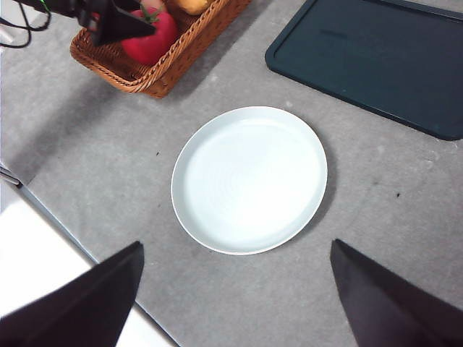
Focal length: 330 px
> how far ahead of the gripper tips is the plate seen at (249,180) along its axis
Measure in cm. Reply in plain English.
25 cm or so.
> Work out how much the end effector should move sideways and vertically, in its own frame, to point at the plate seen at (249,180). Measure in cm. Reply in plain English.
It's 1 cm right and 8 cm down in the gripper's frame.
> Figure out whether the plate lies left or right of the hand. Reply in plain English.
For the plate, it's right.
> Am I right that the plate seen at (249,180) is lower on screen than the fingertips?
No.
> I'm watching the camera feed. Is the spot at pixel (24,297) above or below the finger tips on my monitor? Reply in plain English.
The spot at pixel (24,297) appears below the finger tips in the photo.
